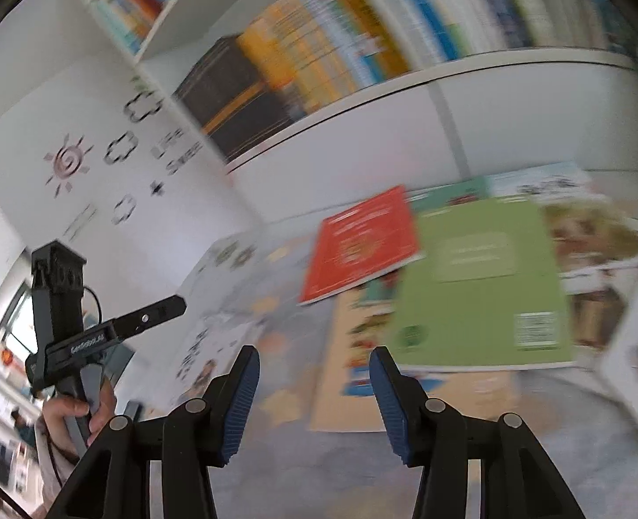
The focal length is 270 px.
Point <289, 411> has a depth from the camera of 24.3 centimetres.
The distance from the camera to point <312, 398> is 24.1 centimetres.
Point <228, 232> appears at a camera distance of 184.0 centimetres.
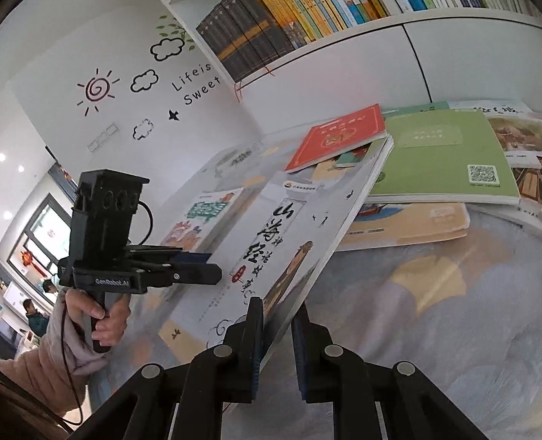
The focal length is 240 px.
Point <435, 175> has a depth from the camera of 17.1 centimetres.
The distance from the camera to point <156, 143> is 147.3 centimetres.
Point <174, 201> appears at a camera distance of 70.4 centimetres.
